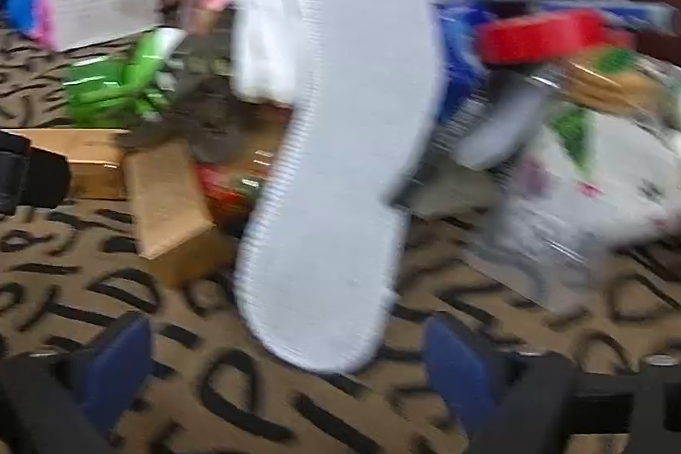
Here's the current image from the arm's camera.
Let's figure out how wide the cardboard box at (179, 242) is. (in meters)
0.034 m wide.
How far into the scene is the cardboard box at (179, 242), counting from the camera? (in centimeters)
It's 23.7 cm away.
